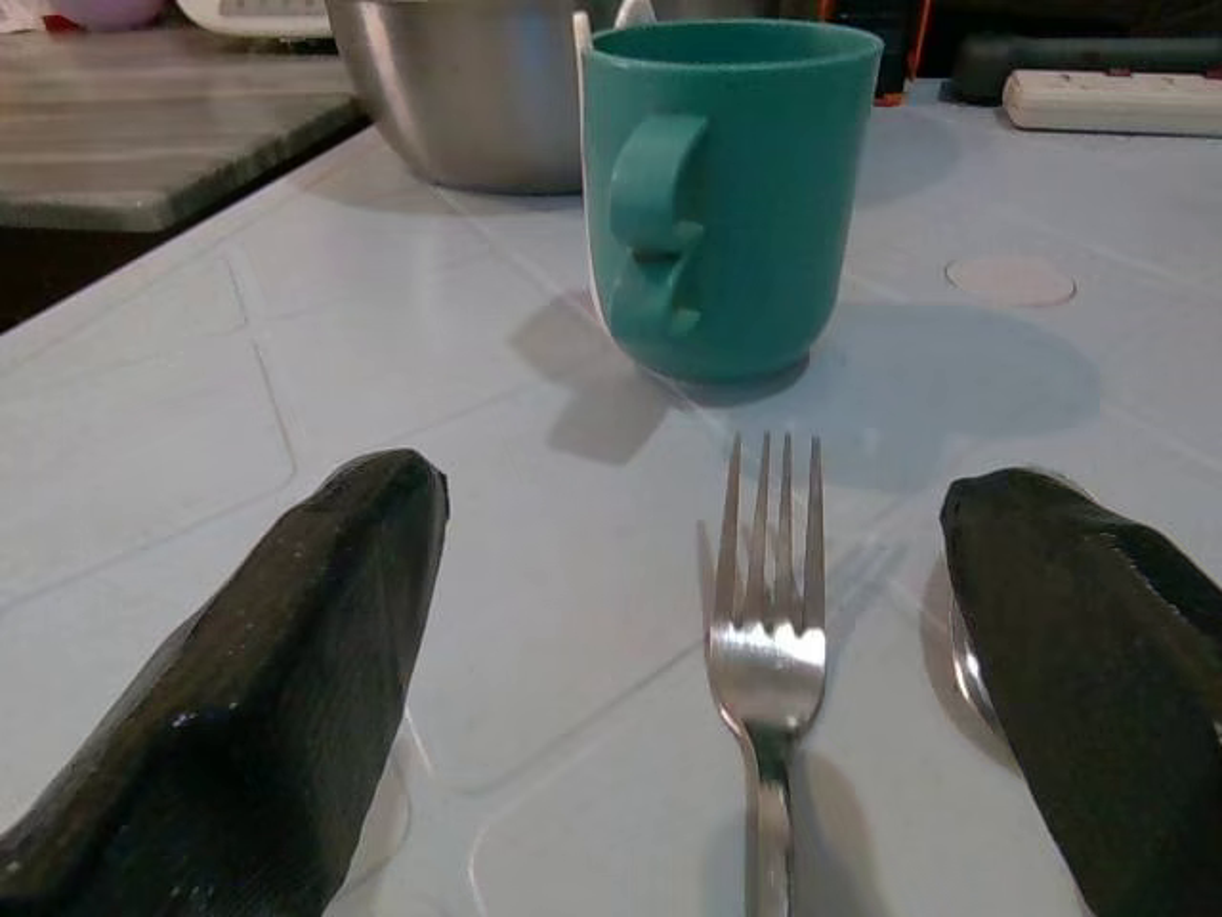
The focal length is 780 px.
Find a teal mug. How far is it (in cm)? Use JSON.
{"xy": [730, 193], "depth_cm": 18.5}
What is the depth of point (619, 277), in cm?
19.8
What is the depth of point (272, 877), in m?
0.062
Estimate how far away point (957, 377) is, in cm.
24.5
